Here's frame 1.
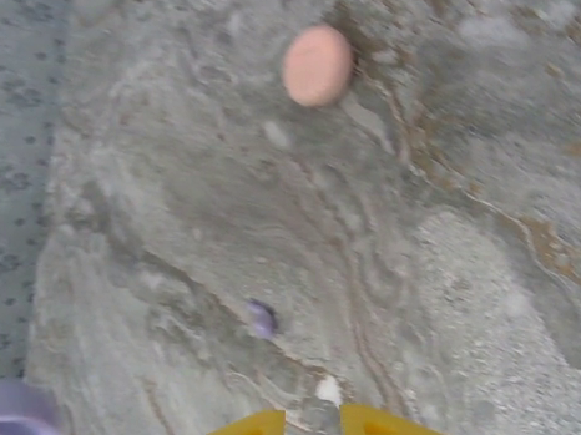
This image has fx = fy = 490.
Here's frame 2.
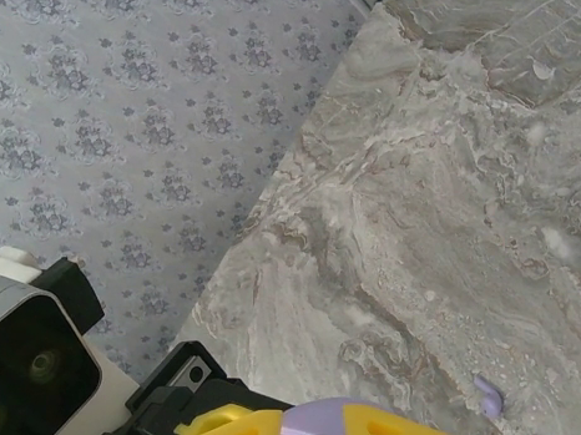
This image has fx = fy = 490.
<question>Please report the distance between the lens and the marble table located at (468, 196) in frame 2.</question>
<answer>around 17.8in</answer>
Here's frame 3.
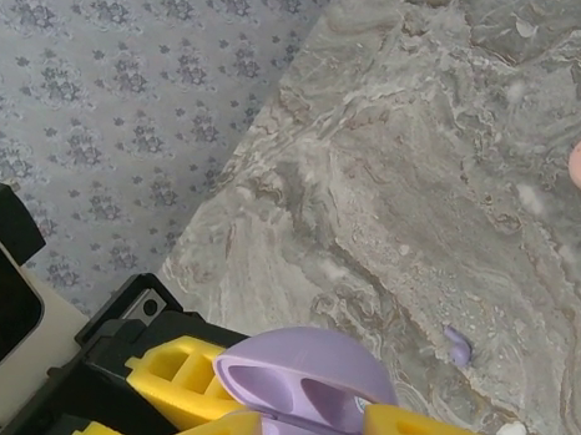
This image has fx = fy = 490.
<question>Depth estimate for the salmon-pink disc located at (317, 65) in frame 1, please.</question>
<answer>around 11.9in</answer>
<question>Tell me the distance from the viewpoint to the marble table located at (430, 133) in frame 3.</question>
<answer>around 18.8in</answer>
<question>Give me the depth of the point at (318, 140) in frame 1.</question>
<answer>around 12.7in</answer>
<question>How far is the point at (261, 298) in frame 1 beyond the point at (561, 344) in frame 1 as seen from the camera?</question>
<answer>around 5.5in</answer>
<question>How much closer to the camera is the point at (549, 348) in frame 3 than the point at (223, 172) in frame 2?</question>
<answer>17.1in</answer>
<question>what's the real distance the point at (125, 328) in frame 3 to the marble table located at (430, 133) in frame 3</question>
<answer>around 15.6in</answer>
